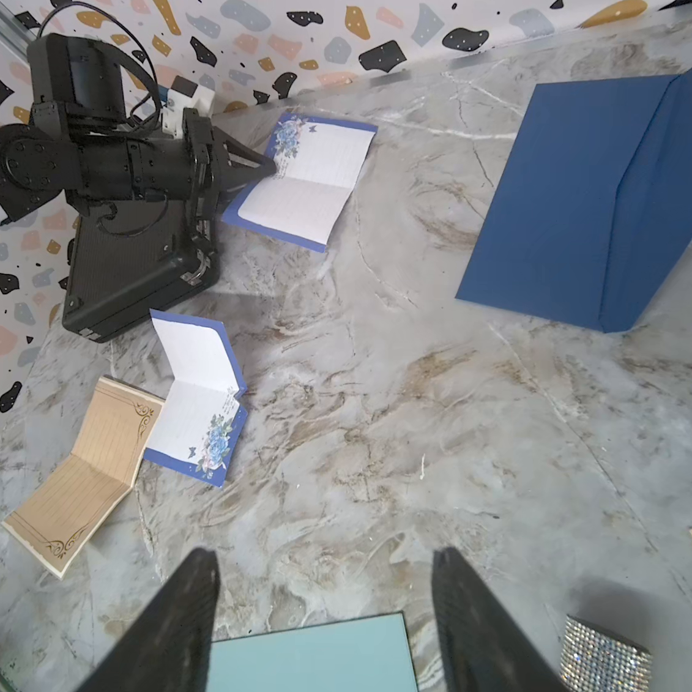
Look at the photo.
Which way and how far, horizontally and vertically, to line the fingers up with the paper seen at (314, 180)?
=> 19mm to the left, 22mm up.
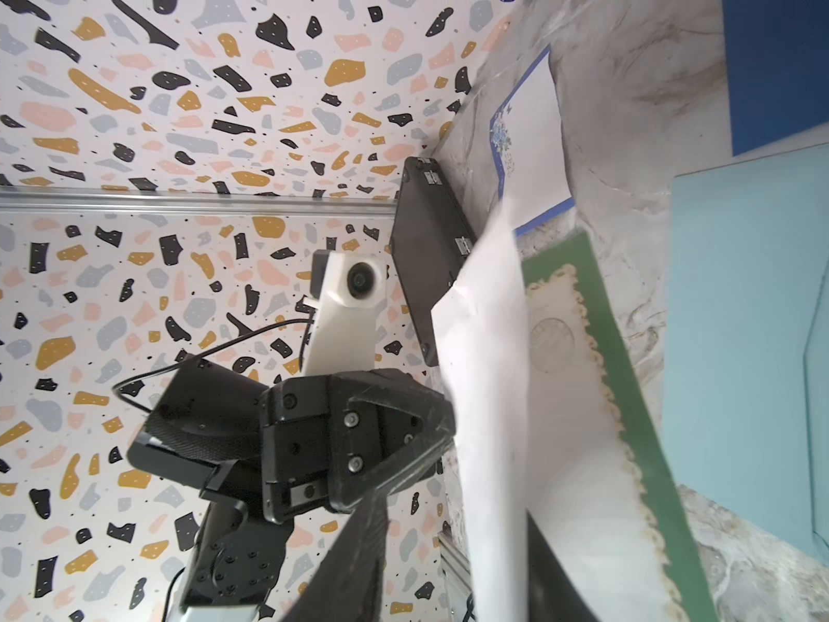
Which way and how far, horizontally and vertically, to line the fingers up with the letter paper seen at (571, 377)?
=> 45mm to the right, 12mm up.
